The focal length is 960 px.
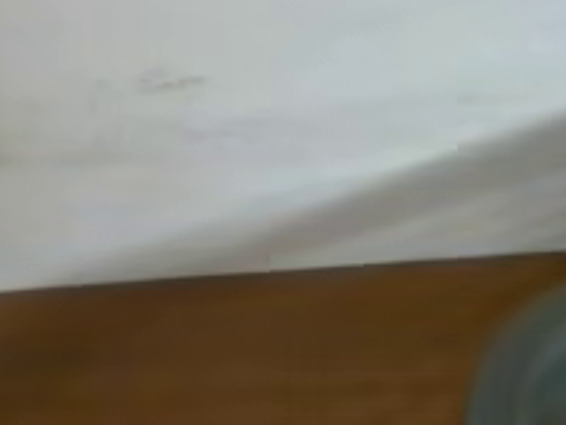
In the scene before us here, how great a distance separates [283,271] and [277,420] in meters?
0.132

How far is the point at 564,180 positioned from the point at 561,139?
38 mm

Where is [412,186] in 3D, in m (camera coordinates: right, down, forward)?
(0.088, -0.017, 0.659)

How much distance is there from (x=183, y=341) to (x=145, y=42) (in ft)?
0.690

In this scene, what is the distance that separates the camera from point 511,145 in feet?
2.112

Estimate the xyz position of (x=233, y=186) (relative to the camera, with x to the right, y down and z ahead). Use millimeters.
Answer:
(-33, -17, 642)

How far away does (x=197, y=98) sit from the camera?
23.24 inches

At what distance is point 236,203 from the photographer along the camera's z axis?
2.140 feet

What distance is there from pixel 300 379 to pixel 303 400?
0.017 metres

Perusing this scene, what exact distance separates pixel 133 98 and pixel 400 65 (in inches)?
6.41

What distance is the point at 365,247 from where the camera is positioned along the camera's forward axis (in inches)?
27.38

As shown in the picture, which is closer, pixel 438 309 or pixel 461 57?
pixel 461 57

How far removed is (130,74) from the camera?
574 mm

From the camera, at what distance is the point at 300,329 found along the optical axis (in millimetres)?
663

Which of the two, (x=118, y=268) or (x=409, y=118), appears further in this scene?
(x=118, y=268)

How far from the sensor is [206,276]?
698mm

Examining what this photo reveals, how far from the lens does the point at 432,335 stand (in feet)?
2.168

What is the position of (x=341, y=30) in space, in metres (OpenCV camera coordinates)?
(0.034, -0.105, 0.569)

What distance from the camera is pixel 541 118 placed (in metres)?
0.631

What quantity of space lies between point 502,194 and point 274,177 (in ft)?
0.537
